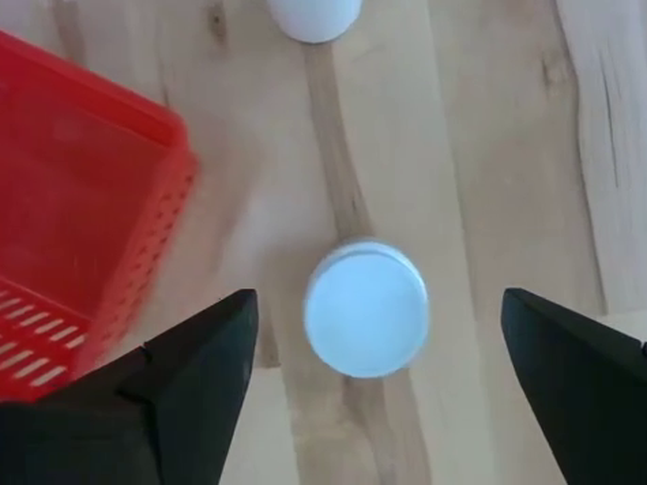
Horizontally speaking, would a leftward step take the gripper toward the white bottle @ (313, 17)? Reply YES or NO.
YES
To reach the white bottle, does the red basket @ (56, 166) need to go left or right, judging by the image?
right
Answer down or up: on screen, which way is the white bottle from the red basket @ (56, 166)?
up
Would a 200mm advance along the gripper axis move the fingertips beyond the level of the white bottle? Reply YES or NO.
YES
